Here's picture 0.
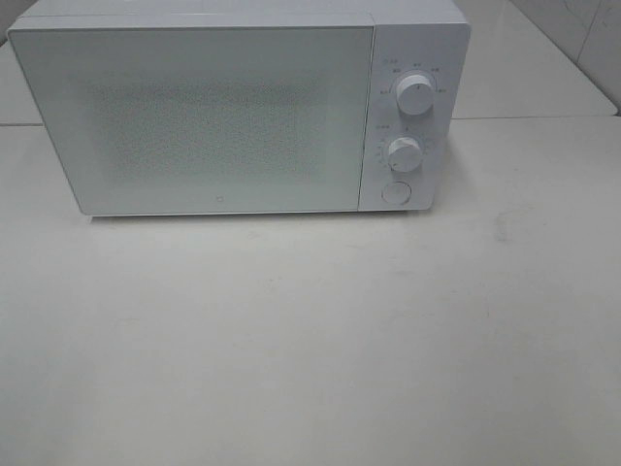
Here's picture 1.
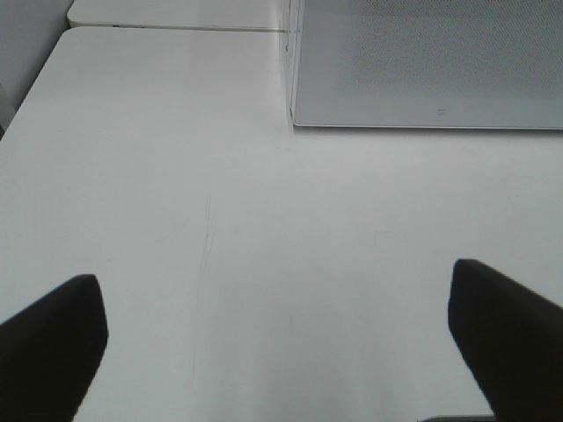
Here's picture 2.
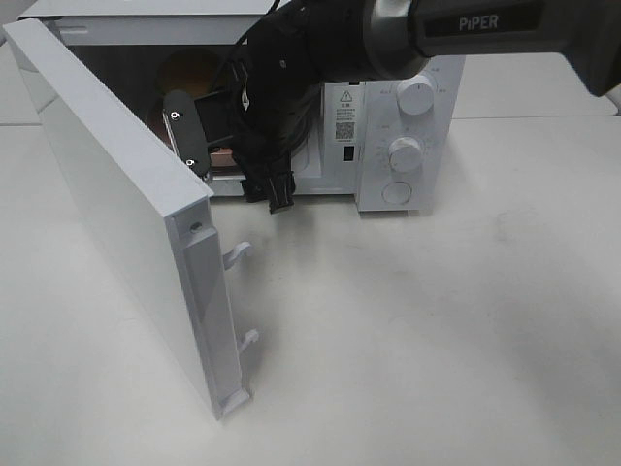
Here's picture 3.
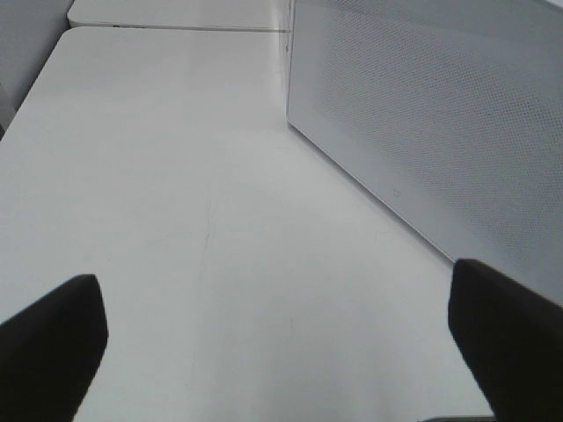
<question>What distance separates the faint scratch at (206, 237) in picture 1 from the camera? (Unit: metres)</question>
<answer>That's 0.452 m.</answer>
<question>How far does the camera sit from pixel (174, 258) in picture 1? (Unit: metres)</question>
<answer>Around 0.435 m.</answer>
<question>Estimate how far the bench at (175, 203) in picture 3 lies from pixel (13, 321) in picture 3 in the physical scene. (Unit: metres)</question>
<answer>Roughly 0.395 m in a straight line.</answer>
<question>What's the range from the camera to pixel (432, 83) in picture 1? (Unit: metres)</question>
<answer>0.513 m.</answer>
